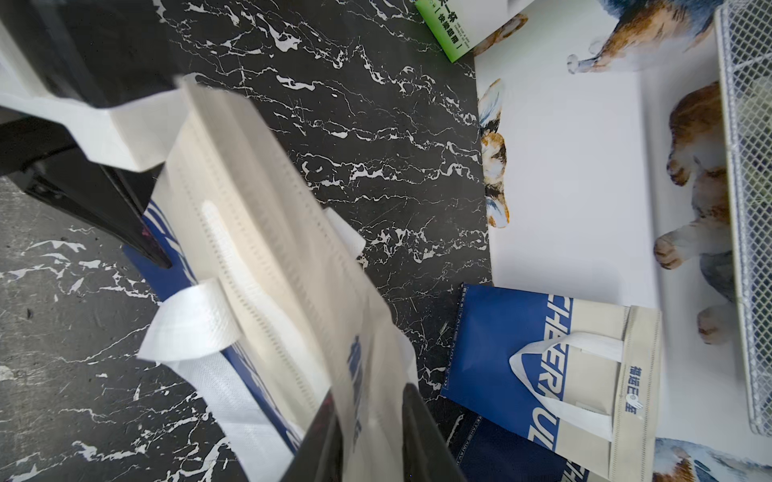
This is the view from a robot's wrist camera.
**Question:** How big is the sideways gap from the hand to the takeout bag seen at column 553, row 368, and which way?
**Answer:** Probably 24.8 centimeters to the right.

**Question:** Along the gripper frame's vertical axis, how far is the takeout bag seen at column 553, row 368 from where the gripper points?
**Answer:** You'd move 22.6 centimeters down.

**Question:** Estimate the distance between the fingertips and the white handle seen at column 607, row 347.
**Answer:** Around 39.1 centimeters, I'd say.

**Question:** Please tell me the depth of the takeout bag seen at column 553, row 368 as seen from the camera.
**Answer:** About 37.7 centimeters from the camera.

